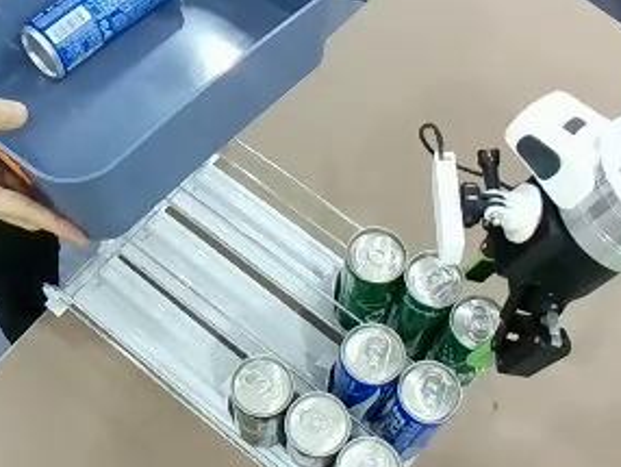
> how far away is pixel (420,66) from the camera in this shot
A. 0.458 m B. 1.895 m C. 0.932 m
C.
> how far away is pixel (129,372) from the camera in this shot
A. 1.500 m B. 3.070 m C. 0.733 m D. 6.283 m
C.
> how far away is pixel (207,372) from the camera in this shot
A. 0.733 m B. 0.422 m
A.
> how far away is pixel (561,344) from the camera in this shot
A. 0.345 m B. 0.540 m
B.
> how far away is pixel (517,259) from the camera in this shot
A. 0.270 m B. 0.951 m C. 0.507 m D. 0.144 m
C.
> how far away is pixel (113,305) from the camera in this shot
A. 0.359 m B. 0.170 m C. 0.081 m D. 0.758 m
D.
